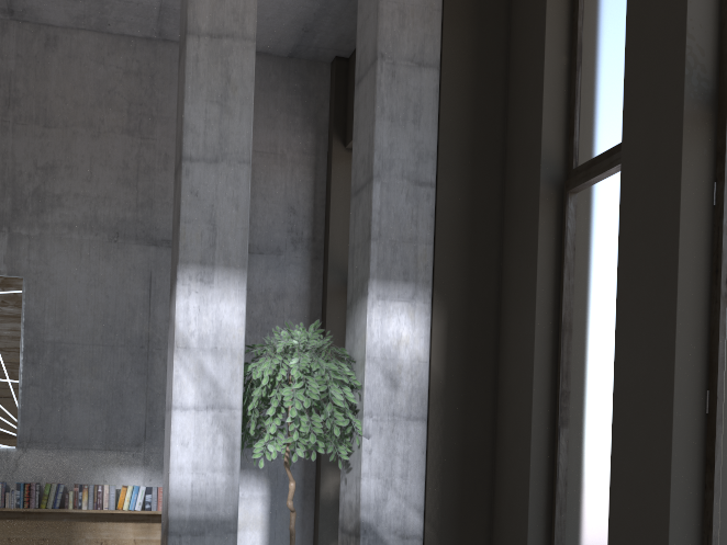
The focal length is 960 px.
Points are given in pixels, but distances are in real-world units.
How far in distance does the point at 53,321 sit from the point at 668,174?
590cm

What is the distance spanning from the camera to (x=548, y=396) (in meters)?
5.55

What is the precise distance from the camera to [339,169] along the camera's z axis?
9418mm

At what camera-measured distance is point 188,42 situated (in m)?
5.84

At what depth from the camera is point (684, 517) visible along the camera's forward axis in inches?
163

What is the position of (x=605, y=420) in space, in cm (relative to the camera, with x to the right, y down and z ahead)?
(129, 79, 511)

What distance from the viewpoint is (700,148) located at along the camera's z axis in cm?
444

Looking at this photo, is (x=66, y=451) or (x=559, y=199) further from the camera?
(x=66, y=451)

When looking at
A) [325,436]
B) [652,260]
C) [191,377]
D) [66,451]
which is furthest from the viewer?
[66,451]

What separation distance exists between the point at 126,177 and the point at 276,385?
396 centimetres

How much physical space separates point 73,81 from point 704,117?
623 cm

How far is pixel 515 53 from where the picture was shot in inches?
248

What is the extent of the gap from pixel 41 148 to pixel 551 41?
4.94m

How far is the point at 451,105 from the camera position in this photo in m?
6.23

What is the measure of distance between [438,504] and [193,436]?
5.10 ft

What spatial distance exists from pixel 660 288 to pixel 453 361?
1.78 m

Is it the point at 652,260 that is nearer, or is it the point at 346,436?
the point at 652,260

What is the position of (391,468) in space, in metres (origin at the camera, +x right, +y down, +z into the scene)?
(0.17, 1.18, 5.74)

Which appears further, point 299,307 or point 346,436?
point 299,307

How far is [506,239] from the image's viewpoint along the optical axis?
20.0ft

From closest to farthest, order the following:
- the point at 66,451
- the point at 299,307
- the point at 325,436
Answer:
1. the point at 325,436
2. the point at 66,451
3. the point at 299,307

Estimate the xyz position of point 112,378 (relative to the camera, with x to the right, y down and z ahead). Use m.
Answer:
(-2.28, 0.96, 8.66)

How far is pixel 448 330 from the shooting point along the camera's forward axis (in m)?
5.99
